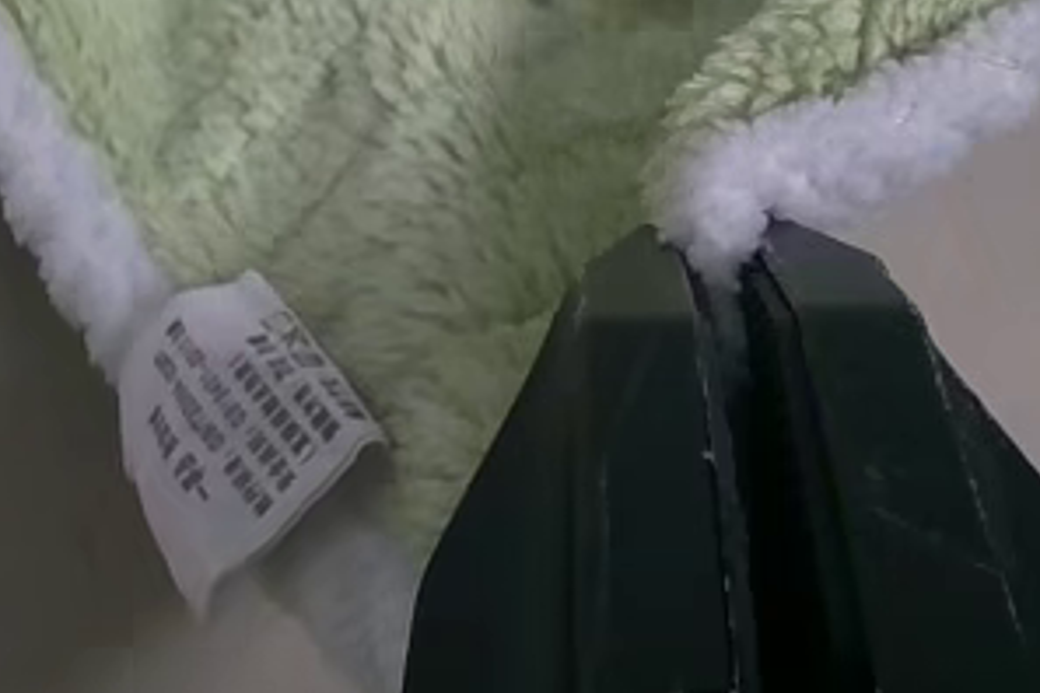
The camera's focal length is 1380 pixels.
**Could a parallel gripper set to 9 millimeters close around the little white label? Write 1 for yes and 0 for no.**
0

